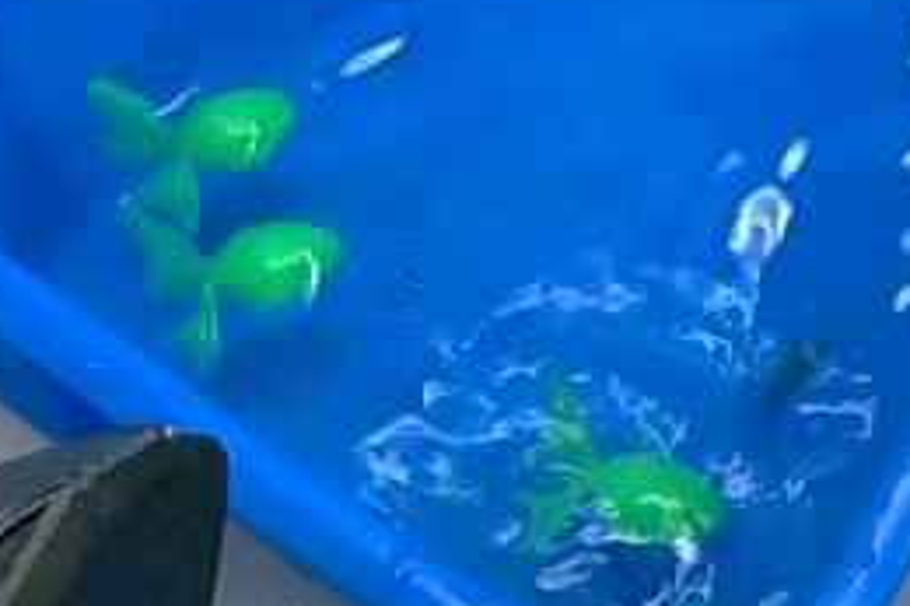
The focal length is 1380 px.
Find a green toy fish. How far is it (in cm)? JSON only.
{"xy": [659, 502], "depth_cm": 24.2}
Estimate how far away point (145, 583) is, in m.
0.08
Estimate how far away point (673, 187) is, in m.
0.28
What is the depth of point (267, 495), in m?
0.18
